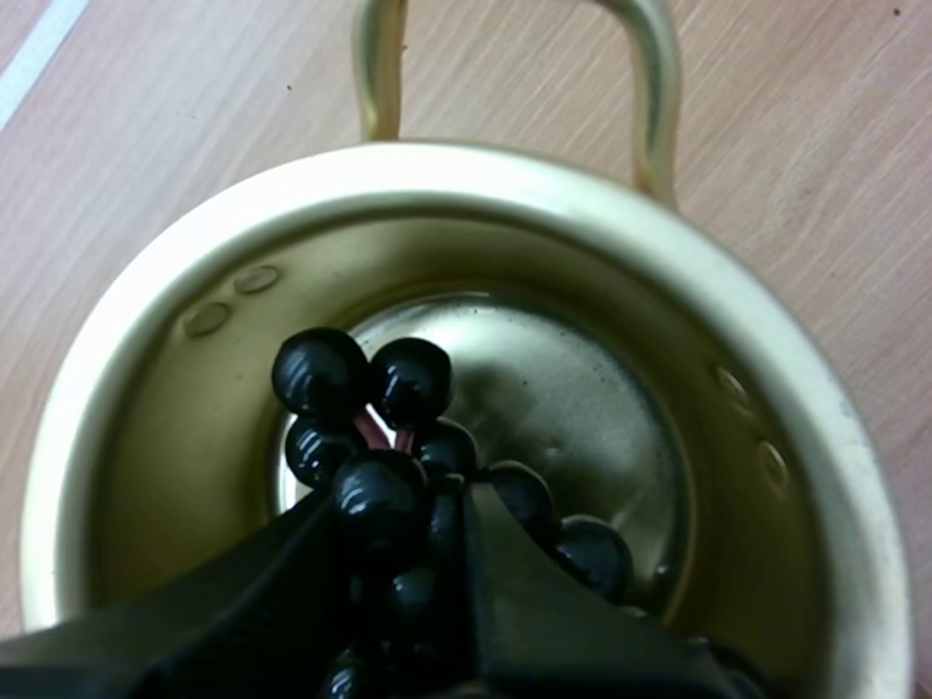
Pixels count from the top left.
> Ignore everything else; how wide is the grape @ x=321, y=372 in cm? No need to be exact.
2
